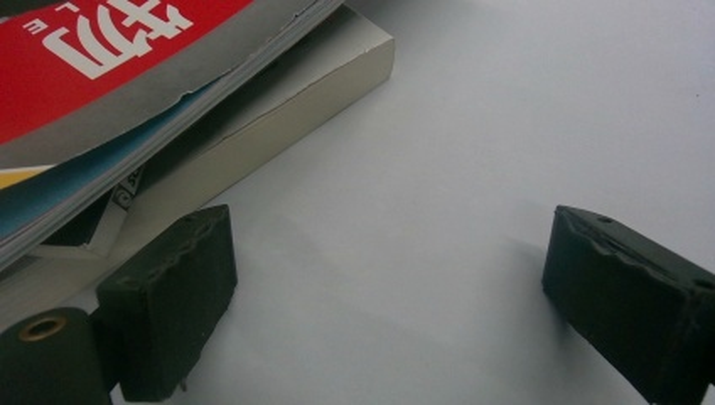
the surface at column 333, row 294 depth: 97 millimetres
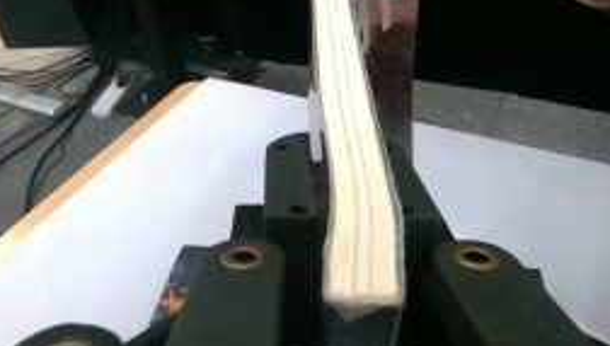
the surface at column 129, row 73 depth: 1960 millimetres
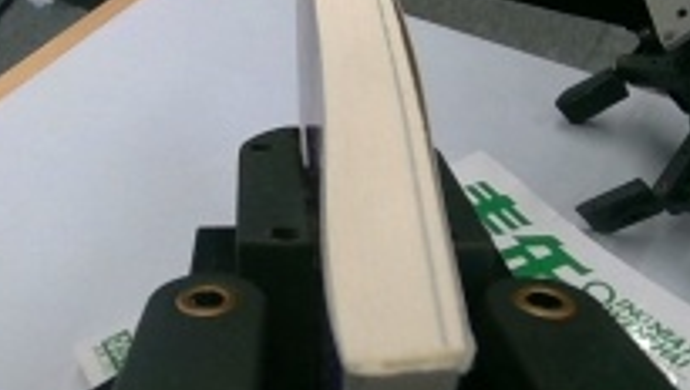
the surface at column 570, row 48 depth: 1691 millimetres
